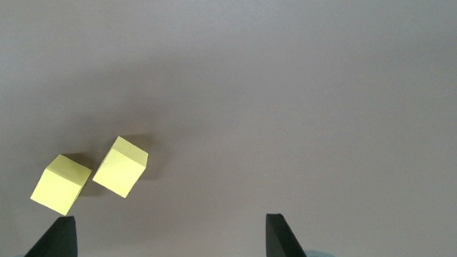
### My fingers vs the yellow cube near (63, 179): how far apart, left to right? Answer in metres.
left 0.187 m

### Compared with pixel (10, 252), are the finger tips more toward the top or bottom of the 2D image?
top

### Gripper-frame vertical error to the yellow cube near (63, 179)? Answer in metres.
down 0.097 m

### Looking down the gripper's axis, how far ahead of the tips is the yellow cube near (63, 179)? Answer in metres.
~0.329 m

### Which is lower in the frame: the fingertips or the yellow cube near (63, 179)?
the fingertips

